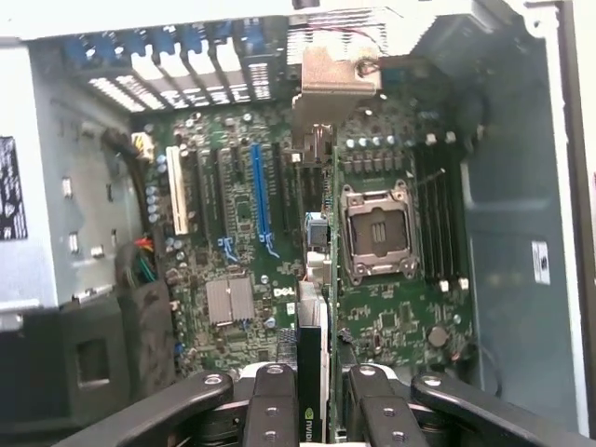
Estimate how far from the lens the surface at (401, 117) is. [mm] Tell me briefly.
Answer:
The z-distance from the camera to the surface at (401, 117) is 375 millimetres.
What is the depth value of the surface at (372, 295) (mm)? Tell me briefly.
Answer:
The range from the camera to the surface at (372, 295) is 379 millimetres.
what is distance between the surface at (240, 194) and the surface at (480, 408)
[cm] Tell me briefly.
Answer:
The surface at (240, 194) and the surface at (480, 408) are 31.3 centimetres apart.
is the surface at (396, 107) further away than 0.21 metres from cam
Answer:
yes
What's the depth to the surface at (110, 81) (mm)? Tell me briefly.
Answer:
Looking through the camera, the surface at (110, 81) is about 279 millimetres away.
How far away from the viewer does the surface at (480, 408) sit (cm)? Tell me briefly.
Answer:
The estimated depth of the surface at (480, 408) from the camera is 8.6 centimetres.
